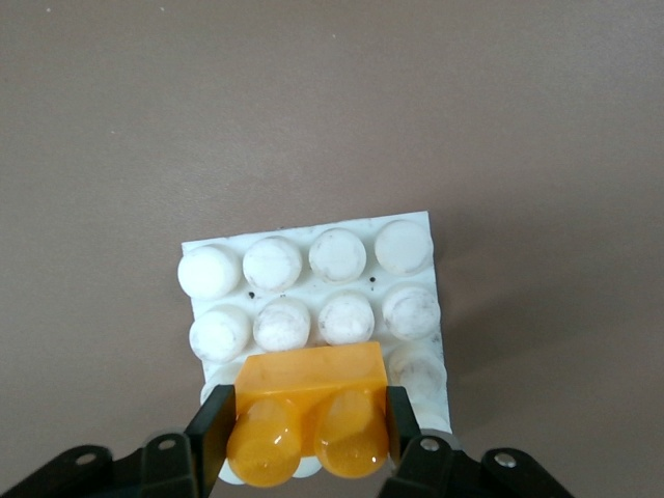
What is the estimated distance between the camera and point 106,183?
0.209 m

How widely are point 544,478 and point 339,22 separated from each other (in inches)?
8.00

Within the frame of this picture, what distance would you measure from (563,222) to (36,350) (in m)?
0.292

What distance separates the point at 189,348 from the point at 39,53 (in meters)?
0.169

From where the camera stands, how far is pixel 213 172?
0.681 ft

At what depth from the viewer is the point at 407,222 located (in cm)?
18.9

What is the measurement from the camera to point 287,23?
198 millimetres

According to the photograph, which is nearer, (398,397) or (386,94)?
(398,397)

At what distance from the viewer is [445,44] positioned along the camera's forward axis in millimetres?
198

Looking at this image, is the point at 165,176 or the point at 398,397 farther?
the point at 165,176

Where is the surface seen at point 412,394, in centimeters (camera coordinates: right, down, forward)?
(3.7, 6.9, 19.5)

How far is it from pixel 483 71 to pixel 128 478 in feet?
0.719

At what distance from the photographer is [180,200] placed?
0.688 ft

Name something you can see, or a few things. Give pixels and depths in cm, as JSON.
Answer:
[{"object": "yellow block", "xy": [309, 416], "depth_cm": 15.3}]

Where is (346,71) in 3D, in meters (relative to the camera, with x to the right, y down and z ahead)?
(0.005, -0.091, 0.200)

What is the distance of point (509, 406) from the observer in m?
0.219

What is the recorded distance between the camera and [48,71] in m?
0.203

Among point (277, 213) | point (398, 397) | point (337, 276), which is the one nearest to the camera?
point (398, 397)
